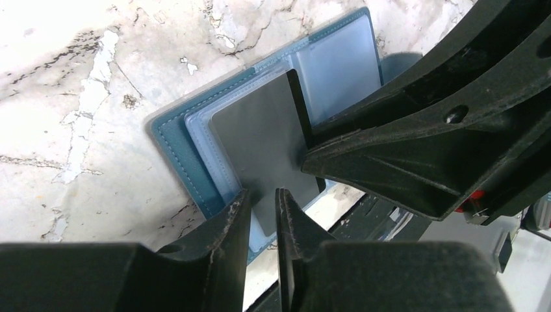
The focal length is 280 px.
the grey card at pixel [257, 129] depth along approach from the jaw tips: 26 millimeters.
